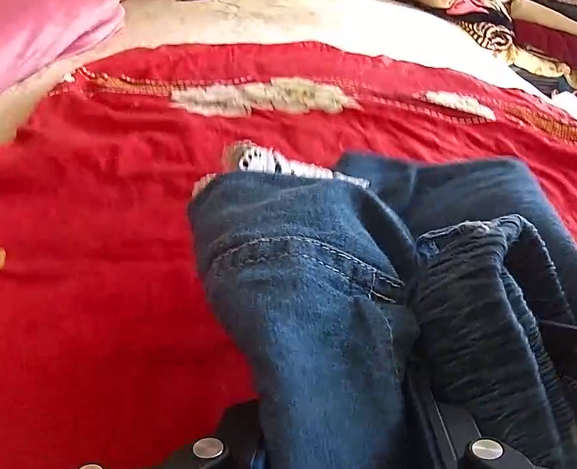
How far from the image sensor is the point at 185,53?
54.6 cm

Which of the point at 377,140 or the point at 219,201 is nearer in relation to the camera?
the point at 219,201

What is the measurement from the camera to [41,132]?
1.031ft

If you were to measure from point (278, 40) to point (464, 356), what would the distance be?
745mm

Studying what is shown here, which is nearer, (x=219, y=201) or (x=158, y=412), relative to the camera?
(x=219, y=201)

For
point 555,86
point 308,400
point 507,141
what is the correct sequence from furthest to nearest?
1. point 555,86
2. point 507,141
3. point 308,400

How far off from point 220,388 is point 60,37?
2.344ft

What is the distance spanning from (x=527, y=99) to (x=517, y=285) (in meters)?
0.648

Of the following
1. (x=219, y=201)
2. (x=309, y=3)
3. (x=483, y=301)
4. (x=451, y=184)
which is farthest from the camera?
(x=309, y=3)

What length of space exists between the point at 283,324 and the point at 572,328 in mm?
94

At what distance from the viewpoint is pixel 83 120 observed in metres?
0.355

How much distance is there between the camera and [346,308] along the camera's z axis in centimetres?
10.4

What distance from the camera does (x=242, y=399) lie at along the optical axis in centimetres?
17.1

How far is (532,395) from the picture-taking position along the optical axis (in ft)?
0.301

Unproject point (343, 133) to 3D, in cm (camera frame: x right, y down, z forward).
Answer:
(4.9, -9.6, 36.7)

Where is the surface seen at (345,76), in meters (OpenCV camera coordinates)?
(0.073, -0.222, 0.530)

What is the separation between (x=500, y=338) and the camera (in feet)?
0.339

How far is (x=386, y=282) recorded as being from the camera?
0.377 ft

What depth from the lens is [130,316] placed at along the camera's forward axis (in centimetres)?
19.9

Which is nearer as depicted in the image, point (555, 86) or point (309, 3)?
point (309, 3)

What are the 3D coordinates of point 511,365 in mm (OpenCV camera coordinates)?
(64, 37, 98)

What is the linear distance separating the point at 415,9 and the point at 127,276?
1638 millimetres

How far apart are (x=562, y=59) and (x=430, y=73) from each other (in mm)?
1360
